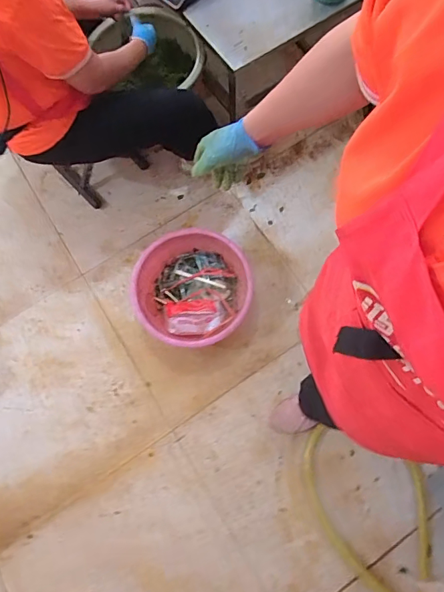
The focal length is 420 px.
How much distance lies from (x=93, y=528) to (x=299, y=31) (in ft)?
5.169

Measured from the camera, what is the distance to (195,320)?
138.3cm

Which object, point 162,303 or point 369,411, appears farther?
point 162,303

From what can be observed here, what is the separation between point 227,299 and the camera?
1.444 meters

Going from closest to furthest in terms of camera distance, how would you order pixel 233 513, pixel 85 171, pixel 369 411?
pixel 369 411, pixel 233 513, pixel 85 171

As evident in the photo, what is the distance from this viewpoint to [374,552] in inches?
50.12

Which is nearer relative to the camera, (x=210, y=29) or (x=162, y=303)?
(x=210, y=29)

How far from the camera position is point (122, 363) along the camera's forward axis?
1.429 meters

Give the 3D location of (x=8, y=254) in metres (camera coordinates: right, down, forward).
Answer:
(-0.751, -0.150, 1.494)

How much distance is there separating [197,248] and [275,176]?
0.420 metres

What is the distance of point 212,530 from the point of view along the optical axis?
130.1 centimetres

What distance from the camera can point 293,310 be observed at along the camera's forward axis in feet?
4.781

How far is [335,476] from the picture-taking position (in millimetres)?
1321

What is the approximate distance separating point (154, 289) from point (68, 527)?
75.1 centimetres

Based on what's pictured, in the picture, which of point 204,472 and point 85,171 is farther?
point 85,171

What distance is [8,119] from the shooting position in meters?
1.055

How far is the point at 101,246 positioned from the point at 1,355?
493mm

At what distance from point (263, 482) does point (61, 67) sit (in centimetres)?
126.1

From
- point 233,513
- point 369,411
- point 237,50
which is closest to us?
point 369,411

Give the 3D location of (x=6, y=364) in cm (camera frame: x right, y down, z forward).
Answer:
(-72.4, 22.6, 145.9)

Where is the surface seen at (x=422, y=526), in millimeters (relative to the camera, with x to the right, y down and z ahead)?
(582, 661, 1272)

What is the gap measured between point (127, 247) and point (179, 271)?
22.1 cm

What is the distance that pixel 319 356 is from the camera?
0.751 metres
